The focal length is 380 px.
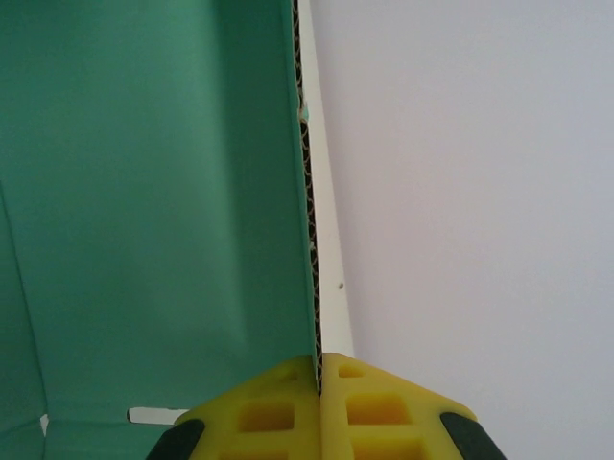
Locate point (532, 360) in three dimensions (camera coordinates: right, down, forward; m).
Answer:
(0.254, 0.149, 0.420)

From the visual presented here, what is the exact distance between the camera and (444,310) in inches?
17.60

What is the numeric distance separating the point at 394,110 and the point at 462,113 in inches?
2.80

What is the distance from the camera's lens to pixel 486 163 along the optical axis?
1.283ft

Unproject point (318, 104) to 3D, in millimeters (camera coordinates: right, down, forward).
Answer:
(12, -145, 435)

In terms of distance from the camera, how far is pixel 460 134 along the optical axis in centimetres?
39.4

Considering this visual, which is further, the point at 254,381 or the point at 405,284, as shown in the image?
the point at 405,284

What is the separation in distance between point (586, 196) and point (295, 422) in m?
0.410

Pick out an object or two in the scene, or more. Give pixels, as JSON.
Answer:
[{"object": "card", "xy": [153, 192]}]

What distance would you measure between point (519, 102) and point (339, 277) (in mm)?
275

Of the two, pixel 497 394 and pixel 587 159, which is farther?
pixel 497 394

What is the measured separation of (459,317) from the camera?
1.450 feet

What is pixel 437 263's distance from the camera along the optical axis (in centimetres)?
43.6

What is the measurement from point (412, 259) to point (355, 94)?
204 mm

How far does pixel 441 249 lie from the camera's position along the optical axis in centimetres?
43.1

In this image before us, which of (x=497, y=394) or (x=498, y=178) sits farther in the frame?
(x=497, y=394)

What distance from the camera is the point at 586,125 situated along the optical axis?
13.75 inches

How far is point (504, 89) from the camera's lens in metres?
0.369
